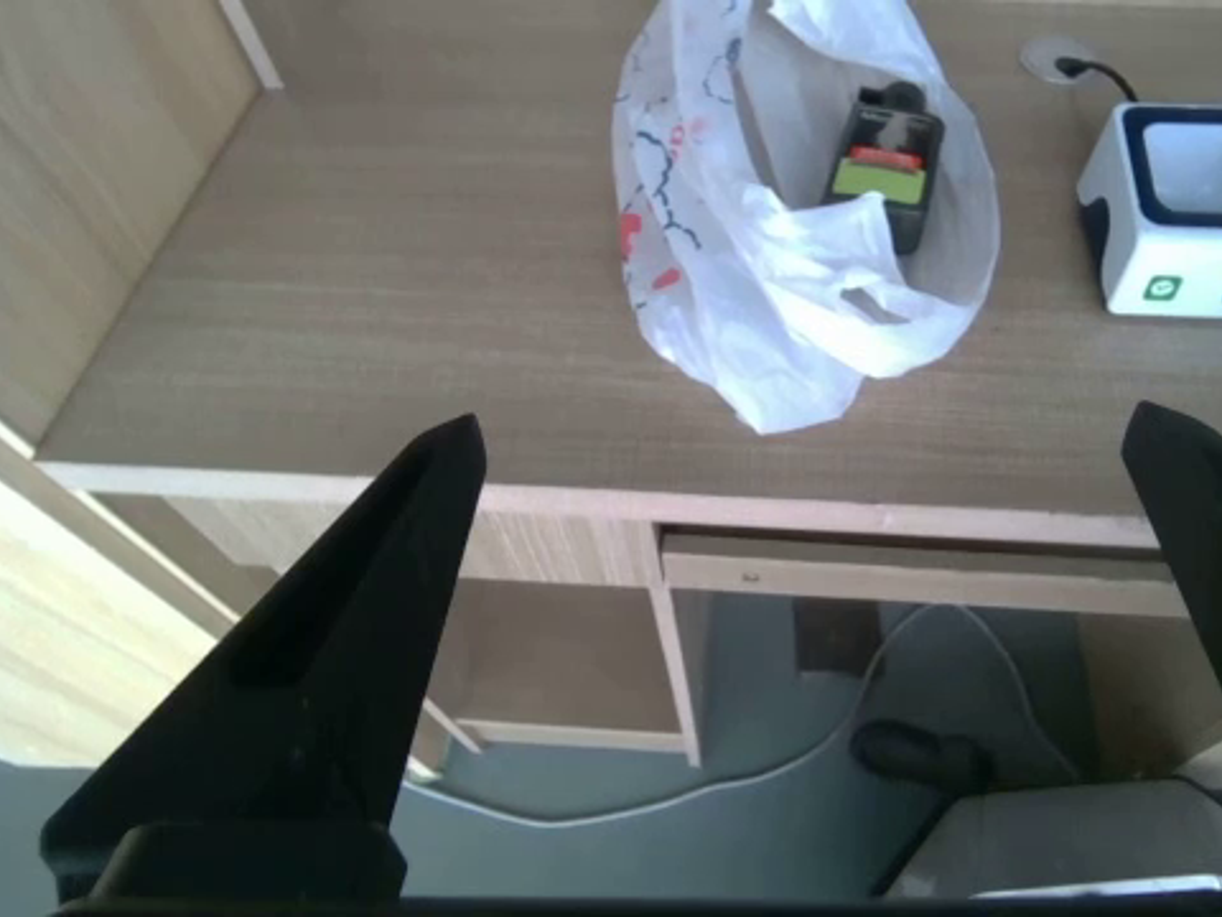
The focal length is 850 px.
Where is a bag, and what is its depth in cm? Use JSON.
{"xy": [782, 304], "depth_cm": 35.8}
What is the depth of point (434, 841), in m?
0.980
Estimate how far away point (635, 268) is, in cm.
46.6
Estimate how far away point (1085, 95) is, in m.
0.601
